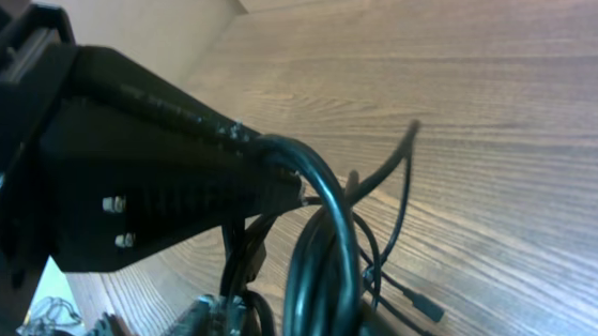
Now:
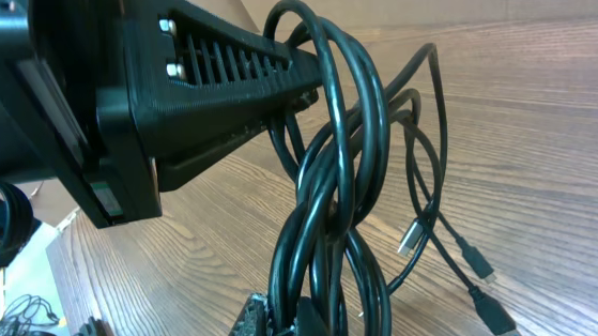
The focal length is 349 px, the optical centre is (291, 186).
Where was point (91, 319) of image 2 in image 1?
[105, 314]
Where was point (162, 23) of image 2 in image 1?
moved
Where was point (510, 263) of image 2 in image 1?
[519, 224]
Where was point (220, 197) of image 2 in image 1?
hidden
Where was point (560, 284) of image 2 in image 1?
[572, 240]
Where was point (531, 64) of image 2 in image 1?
[530, 16]
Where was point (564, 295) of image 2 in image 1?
[577, 252]
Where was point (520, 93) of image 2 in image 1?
[520, 47]
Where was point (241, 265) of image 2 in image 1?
hidden
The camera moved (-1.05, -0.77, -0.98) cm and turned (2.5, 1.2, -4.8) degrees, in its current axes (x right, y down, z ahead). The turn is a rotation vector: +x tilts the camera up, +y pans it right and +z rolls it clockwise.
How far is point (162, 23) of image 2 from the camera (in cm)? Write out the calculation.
Match in image 1: it moved, so can't triangulate
Depth by eye ≈ 11.6 cm
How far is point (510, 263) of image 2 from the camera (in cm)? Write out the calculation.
Match in image 1: (519, 224)
Lens distortion: small
Corrected for the turn = (519, 224) rotated by (-2.5, -1.2, 4.8) degrees = (506, 257)
Disparity in y = 257 - 263 = -6 px, too small to triangulate
Depth by eye ≈ 32.6 cm
